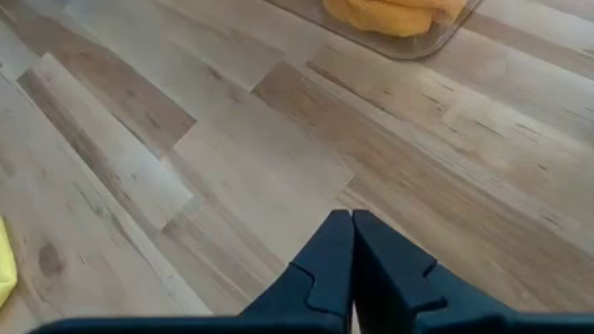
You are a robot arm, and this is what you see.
- Out of the spot at (x=505, y=62) and the spot at (x=37, y=11), which one is the farther away?
= spot at (x=37, y=11)
- Depth of the spot at (x=261, y=20) from the viewer in inches? Number only.
= 15.1
- The spot at (x=464, y=197) and the spot at (x=109, y=288): which of them is farther from the lens?
= spot at (x=109, y=288)
- How far is the spot at (x=554, y=62) from me, looking through this camera in inches? Number only.
= 10.9
- I'm wondering how far the spot at (x=37, y=11) is from the spot at (x=505, y=62). Measure in inches. Number only.
= 20.4
